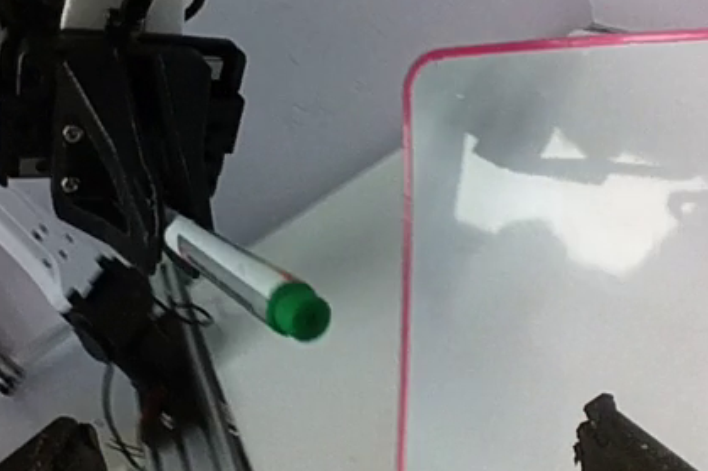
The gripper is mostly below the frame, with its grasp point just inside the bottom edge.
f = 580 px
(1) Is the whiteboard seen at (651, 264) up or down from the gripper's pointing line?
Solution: It's down in the gripper's frame.
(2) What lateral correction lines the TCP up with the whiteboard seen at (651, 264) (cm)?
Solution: About 14.7cm to the right, I think.
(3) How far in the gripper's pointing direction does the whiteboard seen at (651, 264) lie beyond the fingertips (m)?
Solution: About 0.135m.
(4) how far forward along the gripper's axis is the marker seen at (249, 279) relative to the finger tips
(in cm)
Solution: Roughly 2.7cm ahead of the tips.
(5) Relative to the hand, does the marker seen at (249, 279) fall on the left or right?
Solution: Hmm, left.
